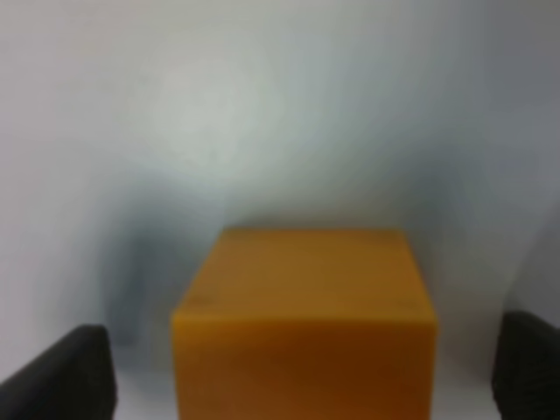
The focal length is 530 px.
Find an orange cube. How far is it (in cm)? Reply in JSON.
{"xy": [306, 307], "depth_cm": 8.5}
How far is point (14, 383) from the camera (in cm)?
9.1
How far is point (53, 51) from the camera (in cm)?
11.3
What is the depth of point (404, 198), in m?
0.11
